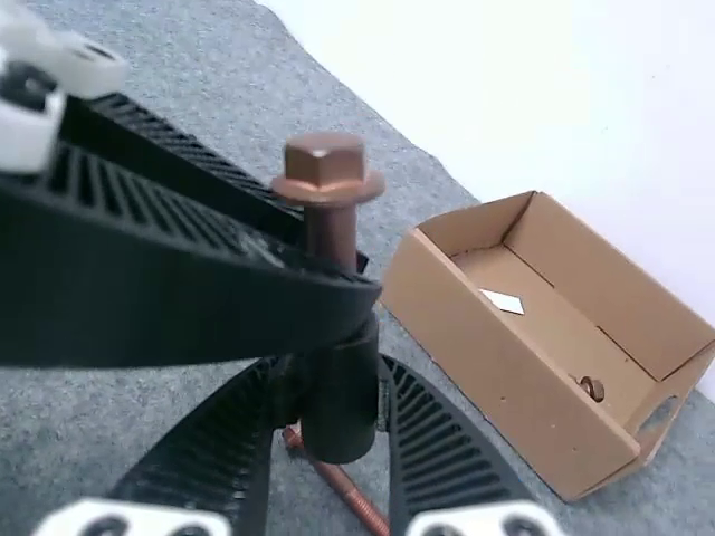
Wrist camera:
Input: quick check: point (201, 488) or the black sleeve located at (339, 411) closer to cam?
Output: The nearer one is point (201, 488).
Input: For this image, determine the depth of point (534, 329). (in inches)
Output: 17 in, roughly.
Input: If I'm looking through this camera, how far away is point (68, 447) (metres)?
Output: 0.24 m.
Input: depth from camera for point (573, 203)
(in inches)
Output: 20 in.
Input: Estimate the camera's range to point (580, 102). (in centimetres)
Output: About 47 cm from the camera.
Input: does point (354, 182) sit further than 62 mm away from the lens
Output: yes
